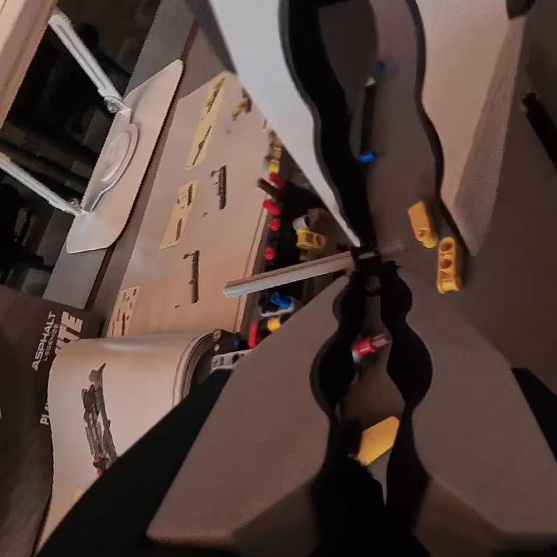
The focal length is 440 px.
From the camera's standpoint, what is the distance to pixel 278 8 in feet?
0.387

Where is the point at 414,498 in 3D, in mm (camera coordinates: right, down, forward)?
(22, 35, 64)

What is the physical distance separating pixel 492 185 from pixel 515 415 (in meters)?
0.064

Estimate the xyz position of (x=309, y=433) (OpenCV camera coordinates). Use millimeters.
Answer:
(6, 29, 78)

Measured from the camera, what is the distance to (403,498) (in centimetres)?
15.2

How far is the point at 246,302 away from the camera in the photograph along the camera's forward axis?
281 mm

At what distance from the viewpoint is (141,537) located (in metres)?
0.065

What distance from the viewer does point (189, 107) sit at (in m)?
0.475

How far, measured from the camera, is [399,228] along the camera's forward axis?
21.2cm

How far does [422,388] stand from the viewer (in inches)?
3.45

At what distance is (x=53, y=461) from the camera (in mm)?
382

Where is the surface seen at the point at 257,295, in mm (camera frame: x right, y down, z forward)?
(-9, 13, 284)

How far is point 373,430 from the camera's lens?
0.170m
